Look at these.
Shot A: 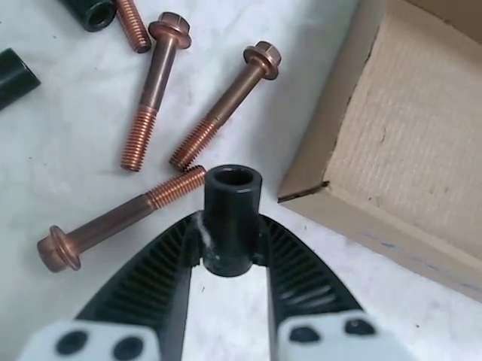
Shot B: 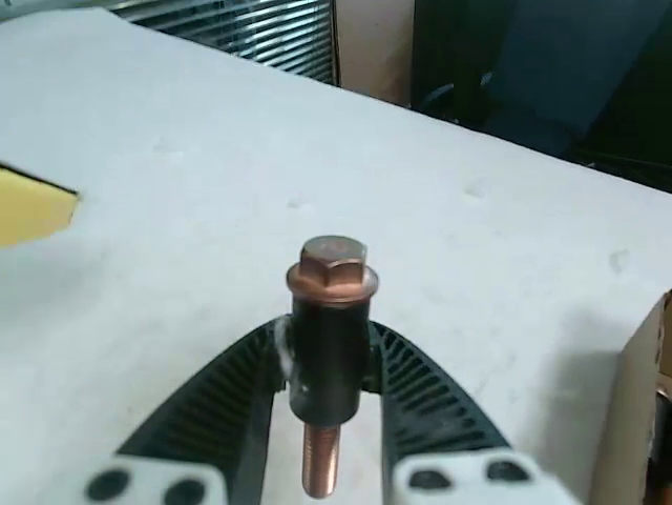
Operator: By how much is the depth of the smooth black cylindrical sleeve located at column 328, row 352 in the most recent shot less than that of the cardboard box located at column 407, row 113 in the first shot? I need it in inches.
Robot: 4.0
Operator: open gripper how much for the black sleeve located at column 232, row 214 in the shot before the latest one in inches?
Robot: 0.9
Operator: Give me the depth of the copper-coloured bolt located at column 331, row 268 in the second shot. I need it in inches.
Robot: 4.2
